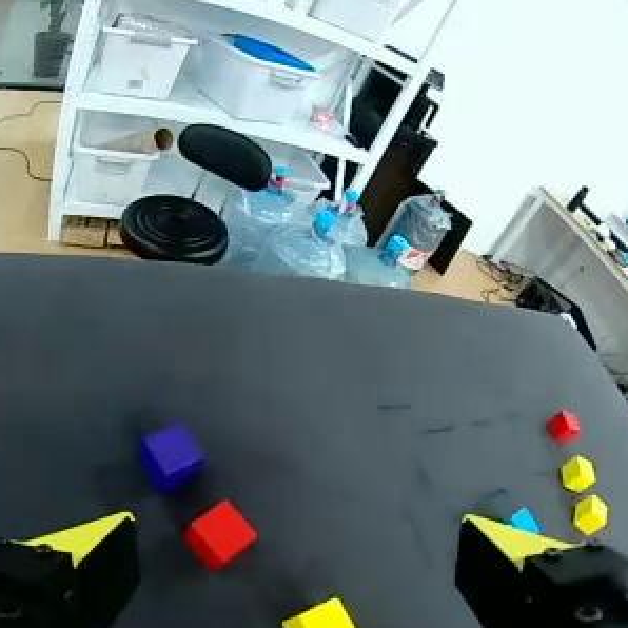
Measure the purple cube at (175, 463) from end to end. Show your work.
True size ≈ 3.8 cm
Opposite edges: (158, 430), (185, 482)
Apparent size = √((185 − 158)² + (482 − 430)²) = 59 px
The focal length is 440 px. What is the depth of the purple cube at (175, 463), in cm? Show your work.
Distance from the camera = focal length × true size ÷ apparent size = 440 × 3.8 ÷ 59 = 28.3 cm
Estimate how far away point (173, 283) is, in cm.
41.7
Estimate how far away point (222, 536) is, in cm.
24.7
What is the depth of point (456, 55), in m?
1.718
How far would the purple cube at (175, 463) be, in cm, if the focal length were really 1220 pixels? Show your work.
Distance from the camera = focal length × true size ÷ apparent size = 1220 × 3.8 ÷ 59 = 78.6 cm
